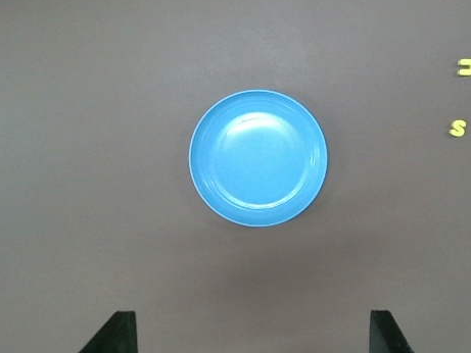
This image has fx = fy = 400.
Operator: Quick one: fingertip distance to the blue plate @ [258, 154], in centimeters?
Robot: 42.9 centimeters
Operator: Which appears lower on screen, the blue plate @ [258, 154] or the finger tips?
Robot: the finger tips
